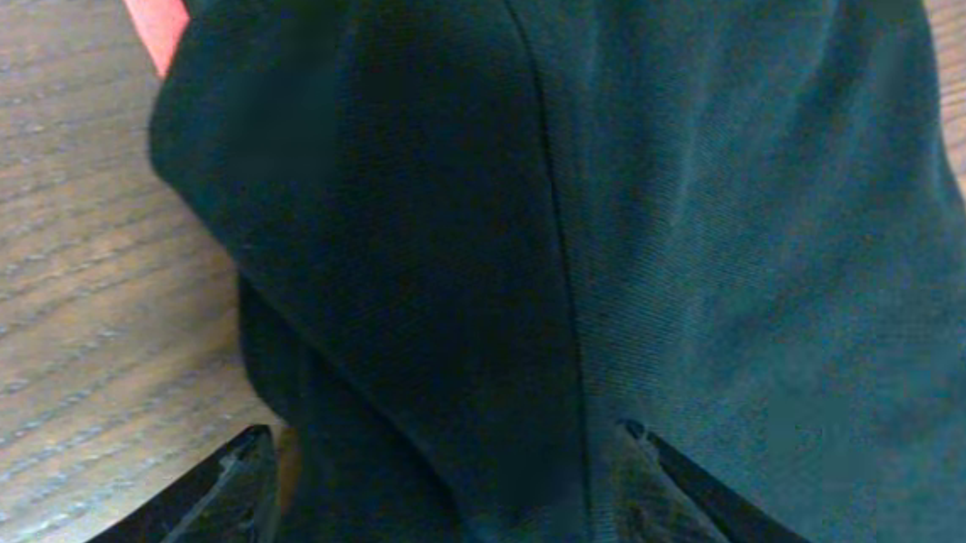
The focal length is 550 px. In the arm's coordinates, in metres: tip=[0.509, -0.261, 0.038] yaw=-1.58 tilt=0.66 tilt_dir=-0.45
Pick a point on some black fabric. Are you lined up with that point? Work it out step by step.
Black fabric: pixel (569, 190)
Going straight down, the gripper lands at: (417, 455)
Gap right in the image ≈ 0.026 m
Gap up in the image ≈ 0.051 m
Image right, in the arm's axes = (cos(yaw), sin(yaw)) = (cos(-1.58), sin(-1.58)) = (-0.009, -1.000)
Image up, in the arm's axes = (-sin(yaw), cos(yaw)) = (1.000, -0.009)
Move = gap right × image right + gap up × image up = 0.026 × (-0.009, -1.000) + 0.051 × (1.000, -0.009) = (0.051, -0.026) m
New position = tip + move = (0.509, -0.261) + (0.051, -0.026) = (0.560, -0.287) m
Length of the move = √(0.051² + (-0.026)²) = 0.057 m
Lined up (within 0.02 m)? 0.057 ≥ 0.02, so no
